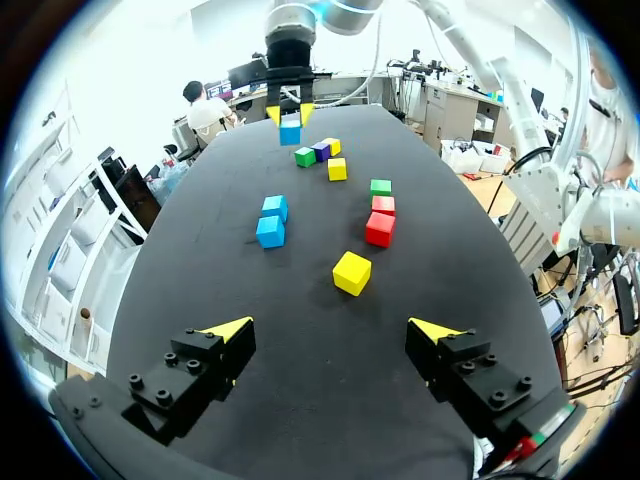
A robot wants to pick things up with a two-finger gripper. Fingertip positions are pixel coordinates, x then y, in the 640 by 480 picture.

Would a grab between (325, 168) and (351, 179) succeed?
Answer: Yes

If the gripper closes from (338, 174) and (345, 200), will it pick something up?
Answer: No

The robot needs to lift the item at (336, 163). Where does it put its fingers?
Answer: [[323, 174], [351, 172]]

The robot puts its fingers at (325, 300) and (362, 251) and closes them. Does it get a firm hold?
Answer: Yes

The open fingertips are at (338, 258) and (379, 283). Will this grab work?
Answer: Yes

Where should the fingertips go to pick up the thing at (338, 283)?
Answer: [[323, 269], [380, 293]]

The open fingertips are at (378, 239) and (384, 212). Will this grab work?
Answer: No

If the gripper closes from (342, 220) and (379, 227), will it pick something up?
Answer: No

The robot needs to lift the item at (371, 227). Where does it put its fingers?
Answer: [[362, 222], [401, 228]]

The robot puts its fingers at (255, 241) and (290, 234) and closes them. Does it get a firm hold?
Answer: Yes

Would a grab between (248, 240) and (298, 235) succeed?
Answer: Yes

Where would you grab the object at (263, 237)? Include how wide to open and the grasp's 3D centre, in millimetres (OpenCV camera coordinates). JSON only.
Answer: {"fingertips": [[250, 235], [297, 233]], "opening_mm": 73, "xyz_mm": [-80, -14, 288]}

